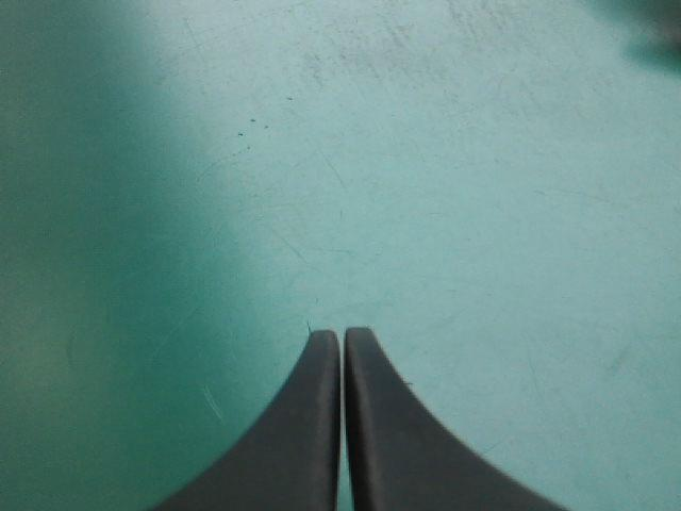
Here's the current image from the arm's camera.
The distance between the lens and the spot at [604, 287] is twenty-seven centimetres.
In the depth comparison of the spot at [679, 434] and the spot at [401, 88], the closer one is the spot at [679, 434].
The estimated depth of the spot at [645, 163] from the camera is thirty-one centimetres.
